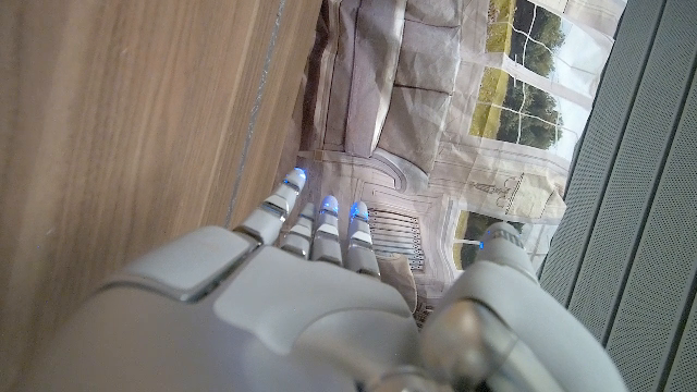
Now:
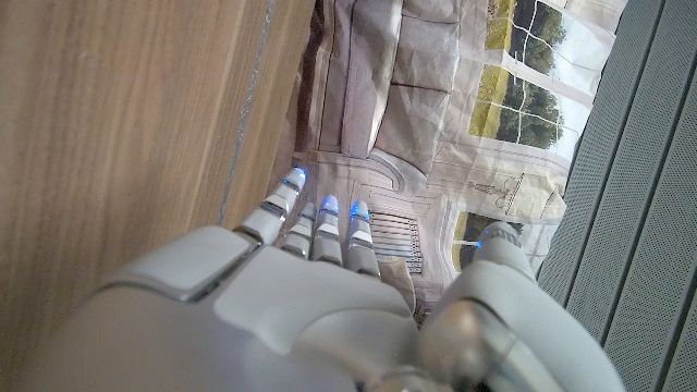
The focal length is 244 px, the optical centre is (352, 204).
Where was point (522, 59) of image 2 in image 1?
[521, 62]
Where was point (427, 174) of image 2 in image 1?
[429, 174]
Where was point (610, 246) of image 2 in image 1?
[611, 248]
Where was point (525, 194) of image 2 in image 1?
[525, 193]
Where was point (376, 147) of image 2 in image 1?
[379, 147]
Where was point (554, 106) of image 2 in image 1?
[554, 107]
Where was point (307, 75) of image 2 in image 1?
[312, 77]
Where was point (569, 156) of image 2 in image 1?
[568, 156]
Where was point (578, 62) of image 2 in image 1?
[577, 65]
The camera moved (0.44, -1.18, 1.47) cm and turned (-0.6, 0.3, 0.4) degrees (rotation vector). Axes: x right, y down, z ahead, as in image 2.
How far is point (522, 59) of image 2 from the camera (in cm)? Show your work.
Match in image 1: (521, 62)
Lens distortion: small, but non-square pixels can throw off triangulation
Depth by eye ≈ 60.7 cm
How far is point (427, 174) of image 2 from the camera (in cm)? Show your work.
Match in image 1: (429, 174)
Lens distortion: small
Without the rotation = (429, 174) rotated by (0.6, -0.3, -0.4) degrees = (427, 171)
Shift in y = 171 − 174 = -3 px, too small to triangulate
Depth by eye ≈ 64.2 cm
